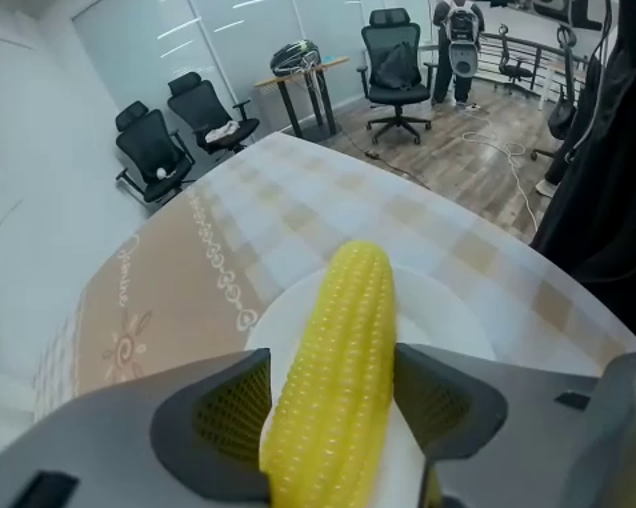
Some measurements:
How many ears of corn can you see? One
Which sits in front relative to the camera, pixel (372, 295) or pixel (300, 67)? pixel (372, 295)
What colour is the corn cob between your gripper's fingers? Yellow
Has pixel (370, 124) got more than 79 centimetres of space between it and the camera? yes
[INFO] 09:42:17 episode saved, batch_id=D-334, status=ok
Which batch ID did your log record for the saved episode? The log recorded batch ID D-334.
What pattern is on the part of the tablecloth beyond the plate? A checked pattern
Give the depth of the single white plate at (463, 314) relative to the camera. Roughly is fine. about 10 centimetres
